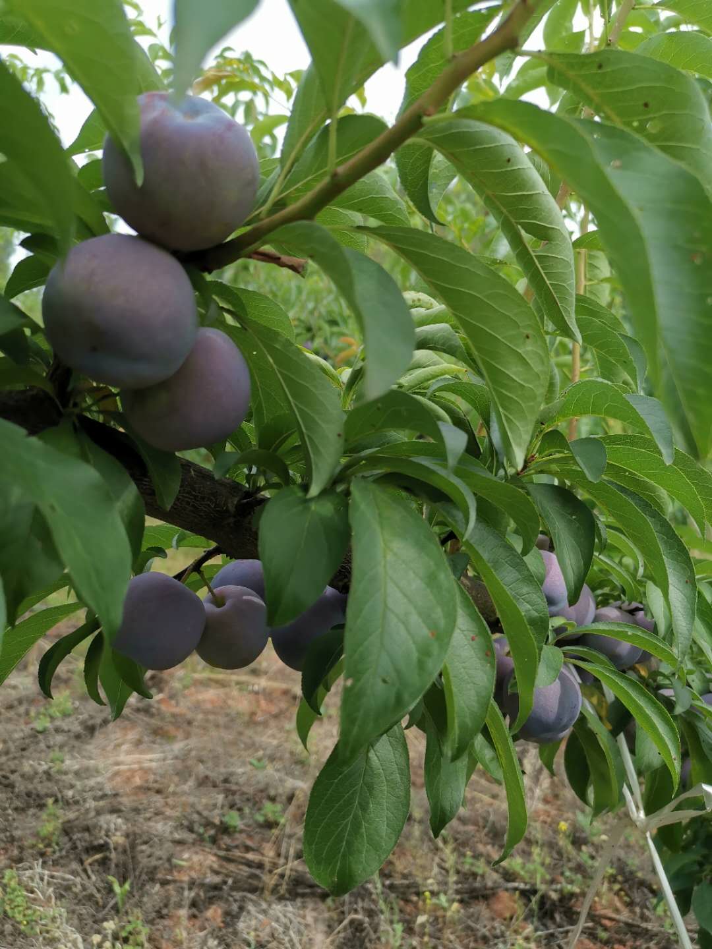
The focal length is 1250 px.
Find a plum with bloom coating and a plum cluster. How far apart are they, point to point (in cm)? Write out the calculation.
Plum with bloom coating: pixel (185, 174), depth ≈ 43.9 cm
Plum cluster: pixel (151, 288), depth ≈ 43.7 cm
Difference in the image plane ≈ 4.2 cm
Depth difference = 43.9 - 43.7 = 0.2 cm
Distance = √(difference in the image plane² + depth difference²) = √(4.2² + 0.2²) = 4.2 cm
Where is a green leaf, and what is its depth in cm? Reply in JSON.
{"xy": [390, 615], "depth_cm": 45.6}
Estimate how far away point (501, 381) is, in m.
0.501
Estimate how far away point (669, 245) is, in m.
0.399
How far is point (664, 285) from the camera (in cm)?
39.7
